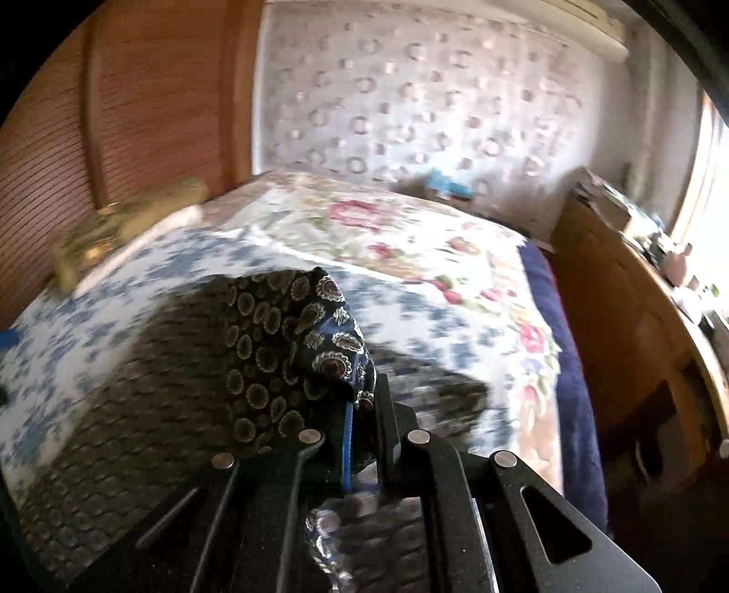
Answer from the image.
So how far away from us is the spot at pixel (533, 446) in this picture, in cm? ~50.4 centimeters
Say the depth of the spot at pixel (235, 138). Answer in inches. ~44.4 inches
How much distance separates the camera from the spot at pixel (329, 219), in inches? ~45.0 inches
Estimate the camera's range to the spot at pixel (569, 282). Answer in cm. ~142.6 centimeters
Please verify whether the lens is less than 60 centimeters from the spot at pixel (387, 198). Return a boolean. False
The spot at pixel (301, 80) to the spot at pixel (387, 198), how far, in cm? ~125.7 centimeters
